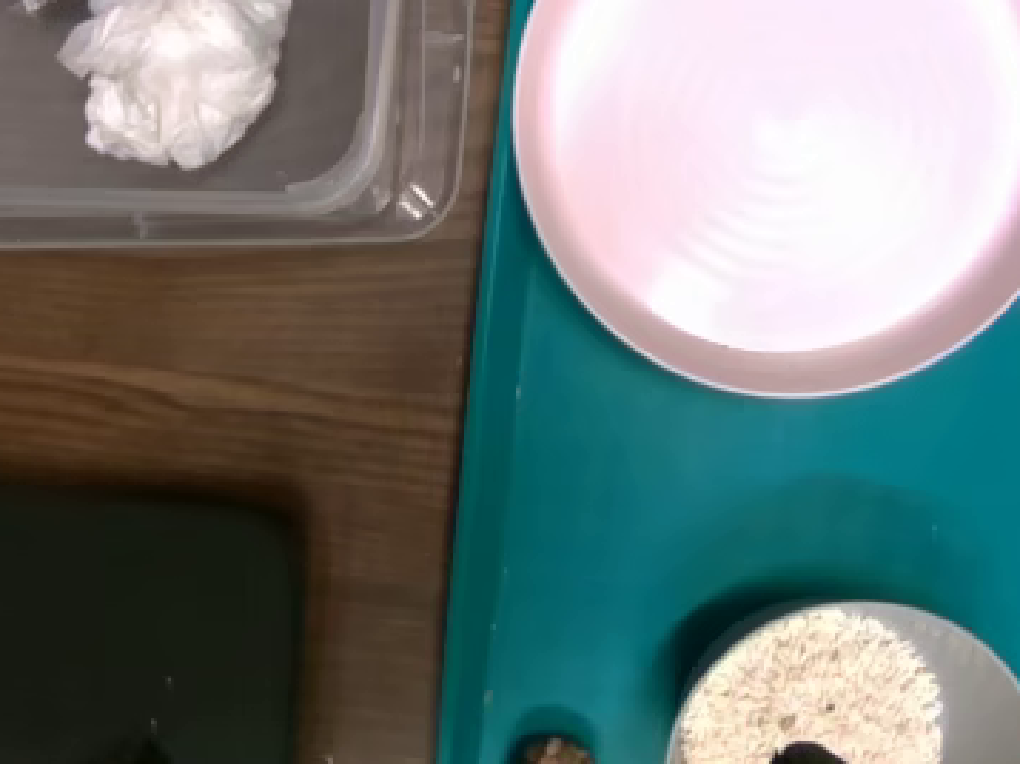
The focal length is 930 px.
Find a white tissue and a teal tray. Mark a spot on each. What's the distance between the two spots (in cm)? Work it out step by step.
White tissue: pixel (175, 41), depth ≈ 29.1 cm
Teal tray: pixel (1004, 491), depth ≈ 32.9 cm
Offset across the image ≈ 31.8 cm
Depth offset = 32.9 - 29.1 = 3.8 cm
Total distance = sqrt(offset across the image^2 + depth offset^2) = sqrt(31.8^2 + 3.8^2) = 32.0 cm
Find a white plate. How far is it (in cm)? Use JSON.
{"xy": [807, 104], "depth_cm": 31.5}
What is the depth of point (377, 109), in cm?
30.0
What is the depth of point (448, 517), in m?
0.345
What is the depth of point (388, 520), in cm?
34.7
